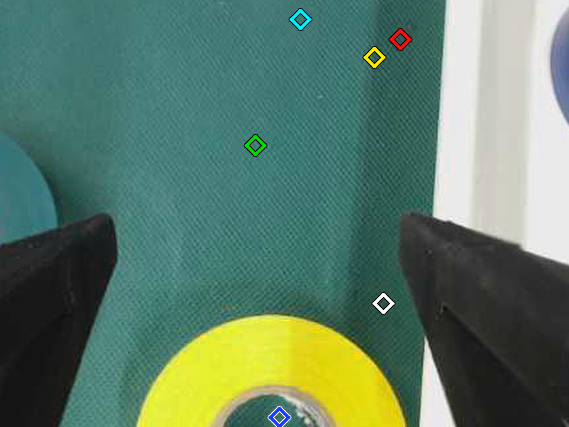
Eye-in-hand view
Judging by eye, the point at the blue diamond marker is 246 mm from the camera.
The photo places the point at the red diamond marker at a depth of 277 mm.
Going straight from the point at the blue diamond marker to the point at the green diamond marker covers 81 mm.
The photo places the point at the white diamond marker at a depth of 257 mm.
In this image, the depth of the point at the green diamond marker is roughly 263 mm.
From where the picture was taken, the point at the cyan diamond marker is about 274 mm away.
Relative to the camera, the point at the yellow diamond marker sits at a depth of 274 mm.
